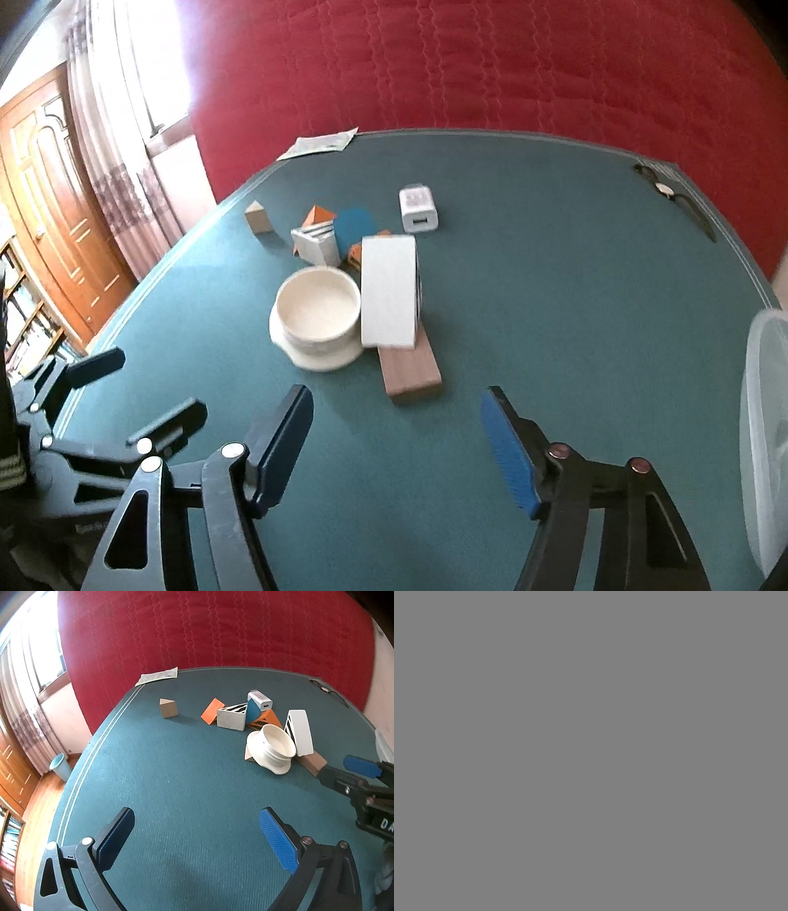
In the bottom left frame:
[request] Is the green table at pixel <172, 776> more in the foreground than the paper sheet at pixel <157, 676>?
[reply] Yes
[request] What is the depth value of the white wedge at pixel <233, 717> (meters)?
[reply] 0.219 meters or so.
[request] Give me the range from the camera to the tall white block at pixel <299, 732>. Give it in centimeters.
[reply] Estimated at 15.0 centimeters.
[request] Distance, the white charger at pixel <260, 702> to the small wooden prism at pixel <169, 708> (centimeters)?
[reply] About 16.4 centimeters apart.
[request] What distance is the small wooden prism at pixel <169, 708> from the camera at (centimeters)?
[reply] Looks like 26.8 centimeters.
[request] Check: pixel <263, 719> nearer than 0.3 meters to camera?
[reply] Yes
